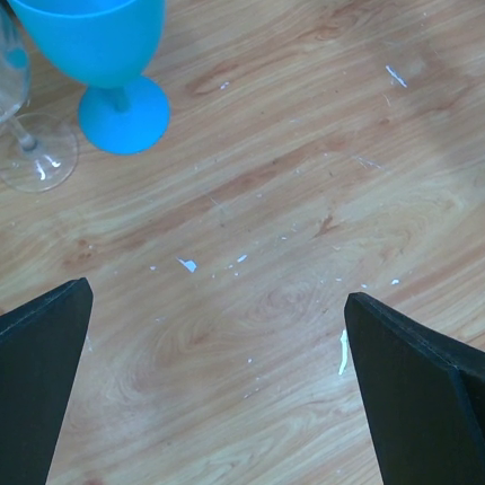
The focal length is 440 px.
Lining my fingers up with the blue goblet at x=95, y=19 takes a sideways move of six centimetres to the left.
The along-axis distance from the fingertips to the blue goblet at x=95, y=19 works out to thirteen centimetres.
